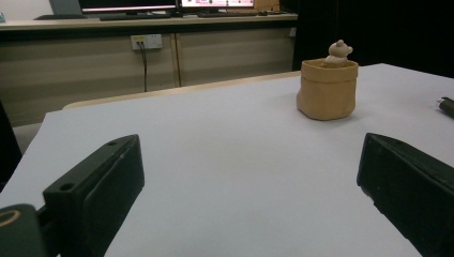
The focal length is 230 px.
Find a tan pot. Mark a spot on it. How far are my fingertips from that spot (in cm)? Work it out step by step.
Where the fingertips would meet: at (247, 144), depth ≈ 11.4 cm
Tan pot: at (327, 89), depth ≈ 31.8 cm
Forward = object depth - fingertip depth = 31.8 - 11.4 = 20.4 cm
Right of the fingertips ≈ 12.7 cm
Down from the fingertips ≈ -6.2 cm
Distance = √(forward² + right² + down²) = √(20.4² + 12.7² + (-6.2)²) = 24.8 cm
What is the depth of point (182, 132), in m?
0.317
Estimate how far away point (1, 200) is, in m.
0.212
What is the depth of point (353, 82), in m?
0.326
